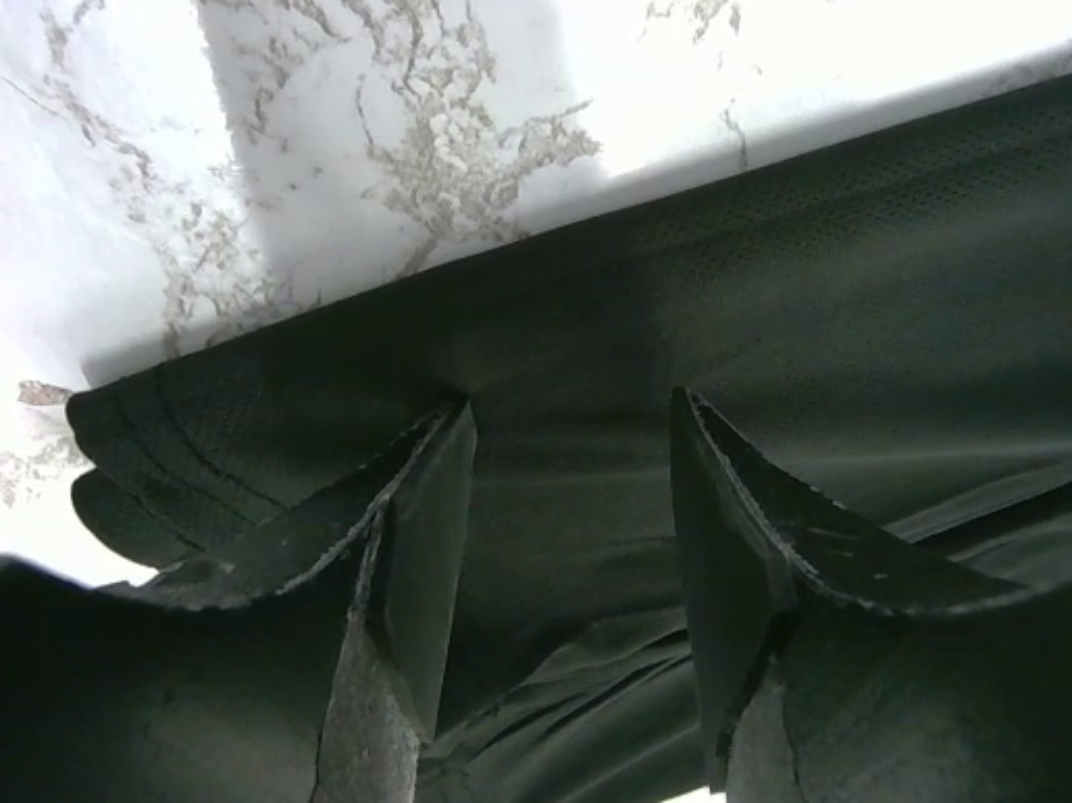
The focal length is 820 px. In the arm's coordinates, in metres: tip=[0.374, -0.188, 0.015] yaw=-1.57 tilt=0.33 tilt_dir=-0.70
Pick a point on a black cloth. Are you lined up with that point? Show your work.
Black cloth: at (958, 313)
Where the gripper would land: (562, 406)
Gap right in the picture ≈ 0.077 m
Gap up in the picture ≈ 0.010 m
Picture right, in the arm's axes = (cos(yaw), sin(yaw)) = (cos(-1.57), sin(-1.57)) = (0.001, -1.000)
Picture up, in the arm's axes = (-sin(yaw), cos(yaw)) = (1.000, 0.001)
Move = gap right × picture right + gap up × picture up = 0.077 × (0.001, -1.000) + 0.010 × (1.000, 0.001) = (0.010, -0.077) m
New position = tip + move = (0.374, -0.188) + (0.010, -0.077) = (0.384, -0.265) m
Length of the move = √(0.010² + (-0.077)²) = 0.078 m
Lined up (within 0.02 m)? 0.078 ≥ 0.02, so no
